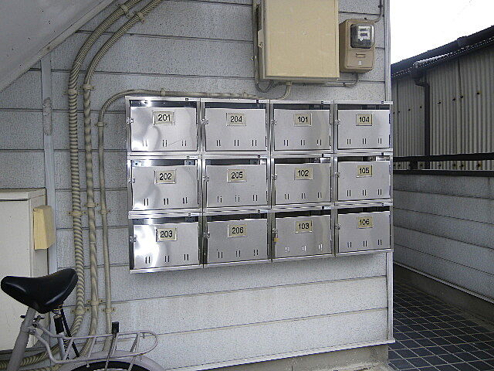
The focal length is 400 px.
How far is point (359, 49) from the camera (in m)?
2.026
